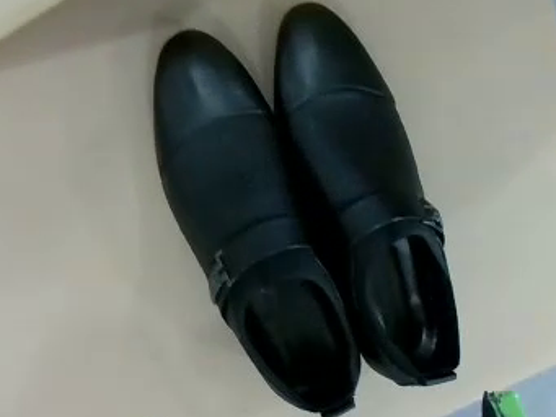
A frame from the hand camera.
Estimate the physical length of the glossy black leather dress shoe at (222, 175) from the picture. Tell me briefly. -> around 25.9cm
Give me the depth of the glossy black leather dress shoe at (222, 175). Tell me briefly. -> It's 36.4cm away.
